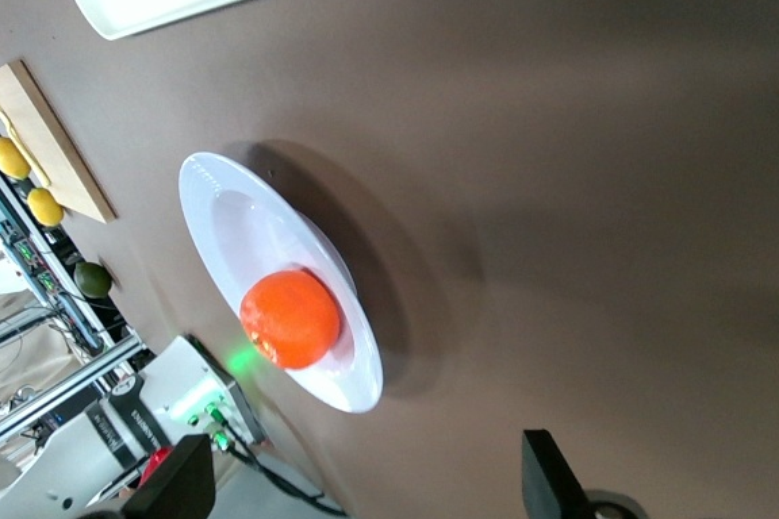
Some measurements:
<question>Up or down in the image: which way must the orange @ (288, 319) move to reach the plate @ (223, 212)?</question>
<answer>up</answer>
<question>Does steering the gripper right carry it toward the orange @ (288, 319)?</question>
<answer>No</answer>
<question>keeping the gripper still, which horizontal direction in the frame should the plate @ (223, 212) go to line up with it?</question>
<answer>right</answer>
